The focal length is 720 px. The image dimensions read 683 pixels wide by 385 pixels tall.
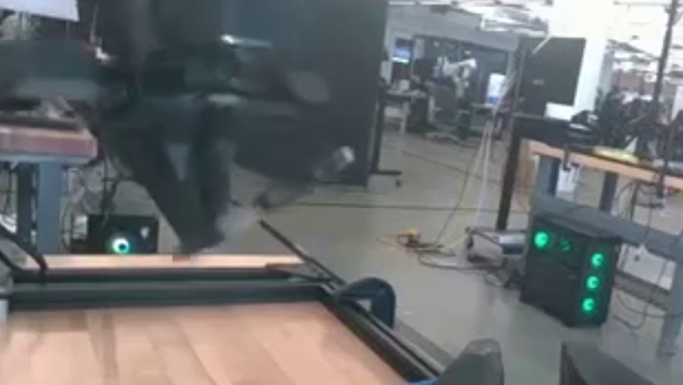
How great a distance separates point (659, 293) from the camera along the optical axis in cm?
353.8

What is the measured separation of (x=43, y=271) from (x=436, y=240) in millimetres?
3940

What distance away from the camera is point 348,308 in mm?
778

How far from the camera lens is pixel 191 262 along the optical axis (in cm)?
88.9

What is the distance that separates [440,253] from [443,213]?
1.557ft

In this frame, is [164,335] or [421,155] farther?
[421,155]

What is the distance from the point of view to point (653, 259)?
3609 mm

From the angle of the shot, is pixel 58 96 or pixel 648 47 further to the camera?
pixel 648 47

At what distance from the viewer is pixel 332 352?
0.686 m

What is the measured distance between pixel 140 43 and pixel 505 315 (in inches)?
128.64

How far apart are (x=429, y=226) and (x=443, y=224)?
0.291 ft

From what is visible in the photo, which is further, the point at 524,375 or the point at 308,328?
the point at 524,375

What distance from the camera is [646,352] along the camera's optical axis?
3.138 meters

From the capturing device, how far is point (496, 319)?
335.3cm

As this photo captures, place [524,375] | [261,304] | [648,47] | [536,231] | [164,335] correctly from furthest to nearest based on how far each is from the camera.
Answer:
1. [648,47]
2. [536,231]
3. [524,375]
4. [261,304]
5. [164,335]

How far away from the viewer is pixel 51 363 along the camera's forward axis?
61.1 centimetres

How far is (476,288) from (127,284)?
3.233m

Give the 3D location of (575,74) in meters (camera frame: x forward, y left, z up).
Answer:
(4.037, -1.343, 0.683)

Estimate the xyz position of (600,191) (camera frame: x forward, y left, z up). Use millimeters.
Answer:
(3818, -1425, 13)

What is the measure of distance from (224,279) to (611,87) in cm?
391.2

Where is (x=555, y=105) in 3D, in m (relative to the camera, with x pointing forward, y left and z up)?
(4.120, -1.252, 0.514)

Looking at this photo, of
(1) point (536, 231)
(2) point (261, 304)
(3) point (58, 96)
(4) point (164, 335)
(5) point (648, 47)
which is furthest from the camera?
(5) point (648, 47)

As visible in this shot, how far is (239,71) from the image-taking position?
0.385m
